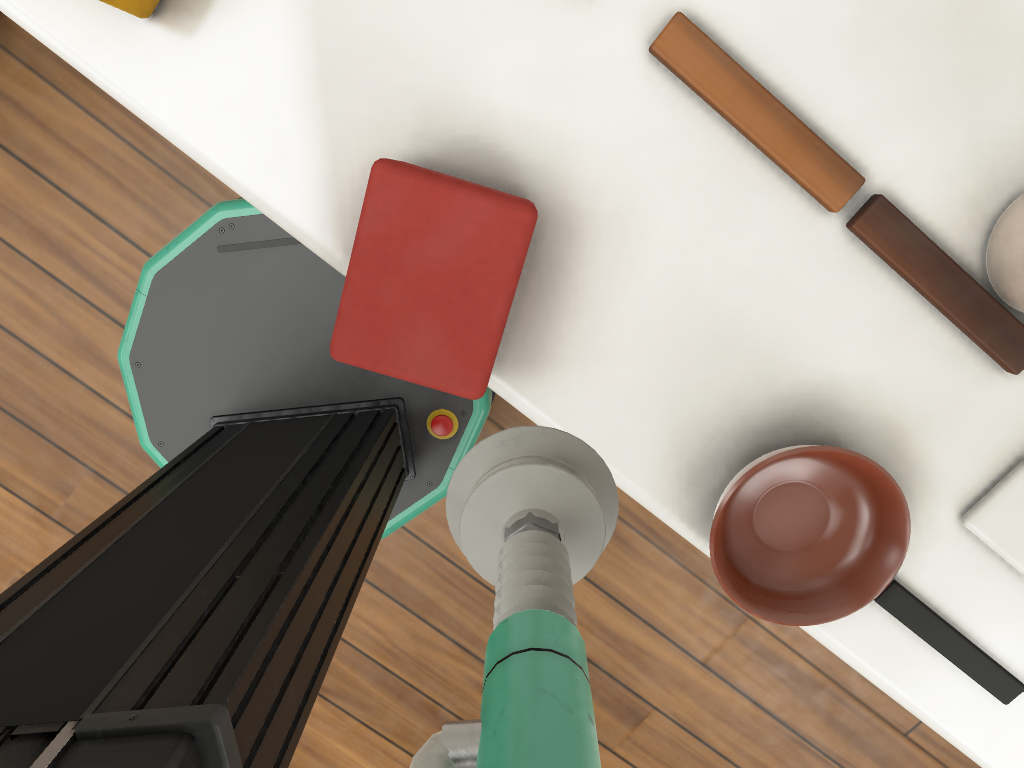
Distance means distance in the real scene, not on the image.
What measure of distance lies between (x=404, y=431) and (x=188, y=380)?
1.077 feet

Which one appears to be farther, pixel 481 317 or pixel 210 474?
pixel 210 474

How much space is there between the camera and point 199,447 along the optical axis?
3.242 feet

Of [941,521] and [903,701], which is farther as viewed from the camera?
[903,701]

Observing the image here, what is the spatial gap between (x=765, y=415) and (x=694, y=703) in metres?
1.282

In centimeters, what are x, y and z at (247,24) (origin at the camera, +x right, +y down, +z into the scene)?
(-13.4, -18.3, 36.7)

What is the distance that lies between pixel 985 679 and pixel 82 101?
142.4 centimetres

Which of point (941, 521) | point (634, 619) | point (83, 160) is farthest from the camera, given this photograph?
point (634, 619)

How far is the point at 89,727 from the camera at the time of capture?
446mm

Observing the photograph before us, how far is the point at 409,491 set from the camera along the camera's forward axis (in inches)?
43.81

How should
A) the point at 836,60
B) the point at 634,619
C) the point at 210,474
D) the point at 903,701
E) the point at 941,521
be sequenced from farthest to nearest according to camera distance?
1. the point at 634,619
2. the point at 210,474
3. the point at 903,701
4. the point at 941,521
5. the point at 836,60

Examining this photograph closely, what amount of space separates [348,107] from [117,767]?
0.397 metres

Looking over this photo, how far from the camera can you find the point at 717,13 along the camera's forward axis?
0.361m

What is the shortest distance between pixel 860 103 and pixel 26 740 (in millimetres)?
612

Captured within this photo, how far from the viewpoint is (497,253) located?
33.6cm

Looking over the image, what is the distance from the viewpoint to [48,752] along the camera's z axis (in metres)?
0.431

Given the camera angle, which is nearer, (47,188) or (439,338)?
(439,338)

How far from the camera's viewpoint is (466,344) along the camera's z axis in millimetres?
348

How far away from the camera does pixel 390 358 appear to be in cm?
35.0

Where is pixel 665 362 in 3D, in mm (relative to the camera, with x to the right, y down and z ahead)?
(87, -12, 410)

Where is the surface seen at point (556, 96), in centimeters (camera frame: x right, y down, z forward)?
(2.3, -14.9, 37.3)

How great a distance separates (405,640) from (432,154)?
4.193ft

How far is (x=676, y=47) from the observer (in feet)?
1.170
